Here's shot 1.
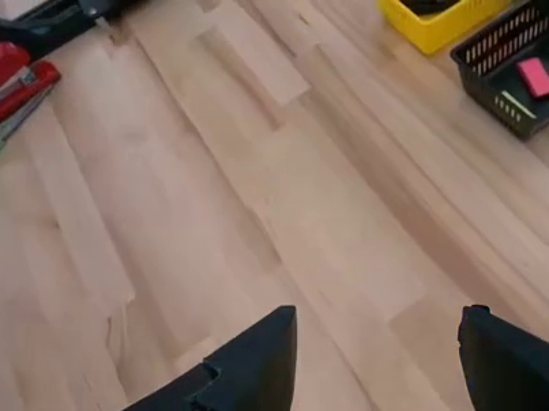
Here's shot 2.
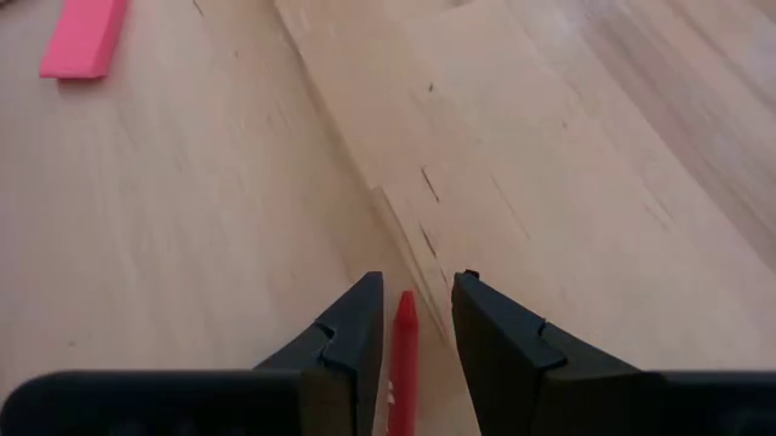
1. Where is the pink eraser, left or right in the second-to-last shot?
right
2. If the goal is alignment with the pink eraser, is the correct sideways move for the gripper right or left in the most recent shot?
left
